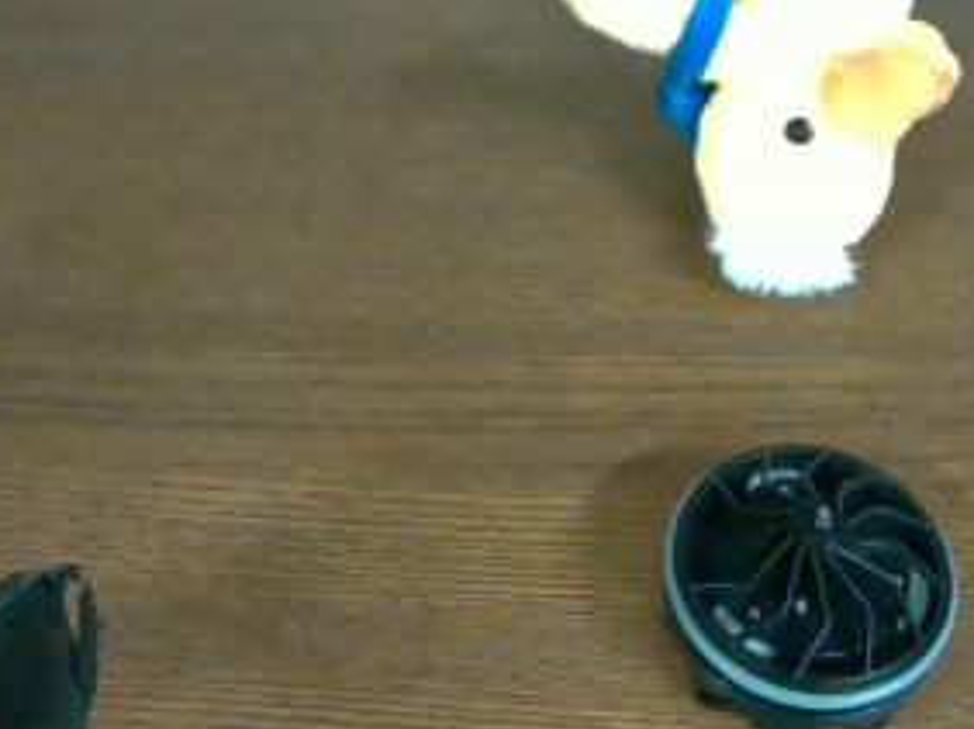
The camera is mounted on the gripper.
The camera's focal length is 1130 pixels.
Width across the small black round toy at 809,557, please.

2 inches

